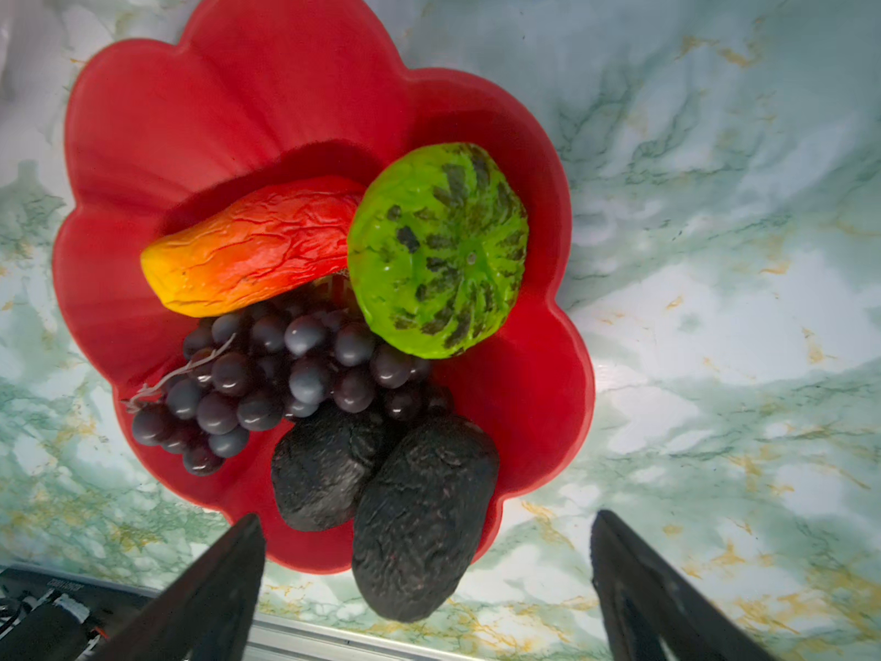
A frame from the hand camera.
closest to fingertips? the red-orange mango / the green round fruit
green round fruit
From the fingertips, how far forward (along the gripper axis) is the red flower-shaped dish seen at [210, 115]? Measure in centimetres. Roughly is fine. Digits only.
11
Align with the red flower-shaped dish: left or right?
left
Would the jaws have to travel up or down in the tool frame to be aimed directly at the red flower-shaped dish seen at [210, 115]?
up
